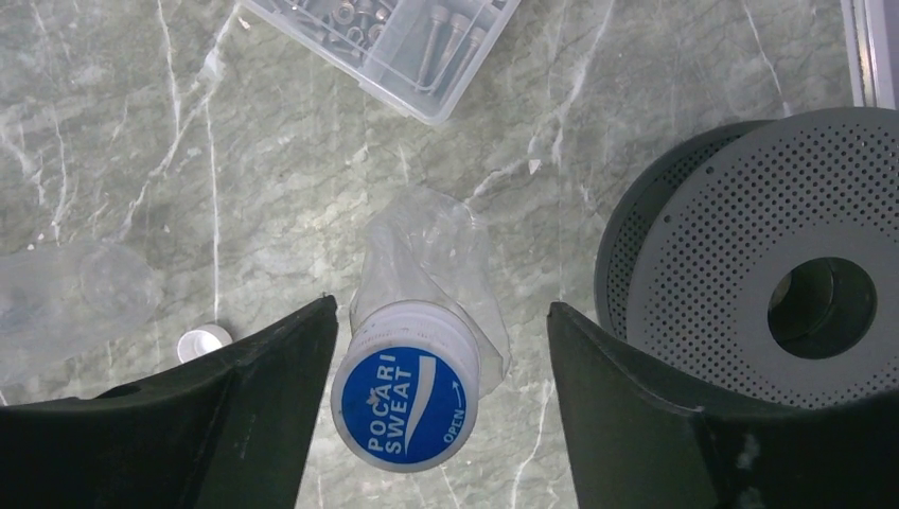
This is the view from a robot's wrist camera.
Give the vector from the gripper fingertips to the large black perforated disc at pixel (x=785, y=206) in cm, in the camera frame with x forward, y left, z up.
Answer:
7.2, -16.5, 4.1
How far and in which direction is the bottle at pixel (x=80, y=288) from the gripper's fingertips? Give it as x, y, z in cm using camera axes x forward, y left, z up.
Answer:
15.9, 25.0, -0.6
